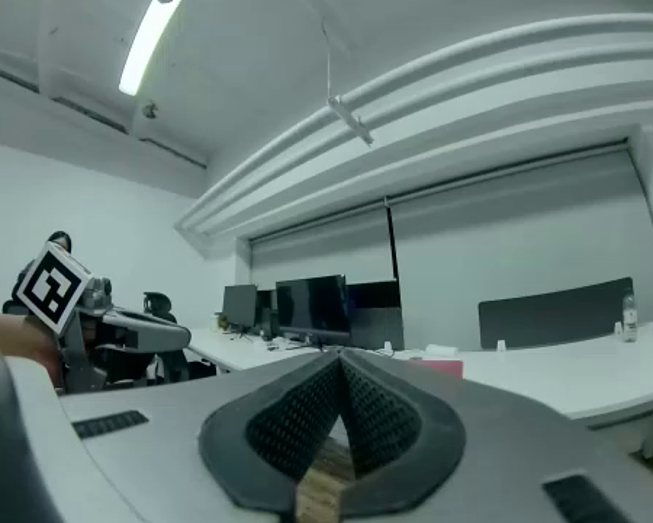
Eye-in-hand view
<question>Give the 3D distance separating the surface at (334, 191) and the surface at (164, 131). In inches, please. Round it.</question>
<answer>Approximately 112 inches</answer>
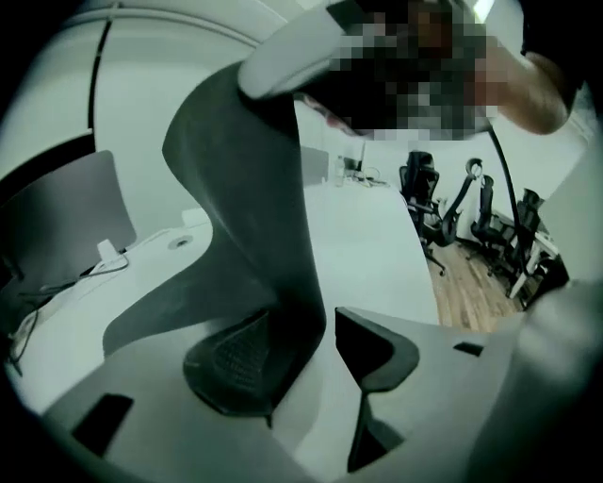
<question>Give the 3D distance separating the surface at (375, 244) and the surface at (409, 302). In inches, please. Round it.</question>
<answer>Approximately 6 inches</answer>
